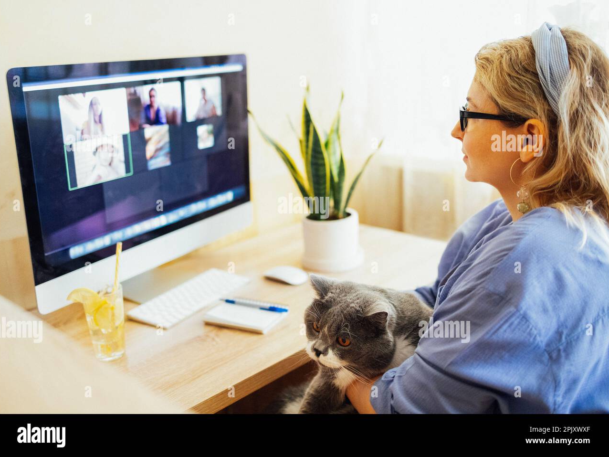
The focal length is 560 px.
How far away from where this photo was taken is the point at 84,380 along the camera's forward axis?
1.78 ft

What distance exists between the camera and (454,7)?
190 centimetres

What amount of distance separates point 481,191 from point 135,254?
48.4 inches

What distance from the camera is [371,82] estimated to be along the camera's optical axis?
220 centimetres

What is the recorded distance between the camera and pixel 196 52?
1.69 m

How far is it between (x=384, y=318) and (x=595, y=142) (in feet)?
1.57

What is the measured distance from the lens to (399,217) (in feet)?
7.60

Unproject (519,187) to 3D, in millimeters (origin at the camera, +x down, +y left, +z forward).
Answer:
(-77, -406, 1052)

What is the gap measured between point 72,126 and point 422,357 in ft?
2.83

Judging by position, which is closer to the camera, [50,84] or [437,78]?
[50,84]

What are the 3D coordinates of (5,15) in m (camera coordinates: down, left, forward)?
(-0.48, 0.67, 1.25)

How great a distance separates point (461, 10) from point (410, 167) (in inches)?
23.0

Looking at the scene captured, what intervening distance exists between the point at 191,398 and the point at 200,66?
853 millimetres

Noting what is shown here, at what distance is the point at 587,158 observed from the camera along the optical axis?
95 centimetres

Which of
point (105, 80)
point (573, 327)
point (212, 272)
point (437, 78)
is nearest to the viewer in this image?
point (573, 327)

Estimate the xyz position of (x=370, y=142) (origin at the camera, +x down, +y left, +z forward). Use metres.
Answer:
(-0.35, -0.27, 2.28)

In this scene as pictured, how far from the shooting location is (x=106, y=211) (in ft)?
4.33

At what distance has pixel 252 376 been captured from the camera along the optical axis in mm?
1145

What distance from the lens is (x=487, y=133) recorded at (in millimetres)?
1041

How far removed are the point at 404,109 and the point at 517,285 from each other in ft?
4.61

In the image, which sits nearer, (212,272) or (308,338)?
(308,338)
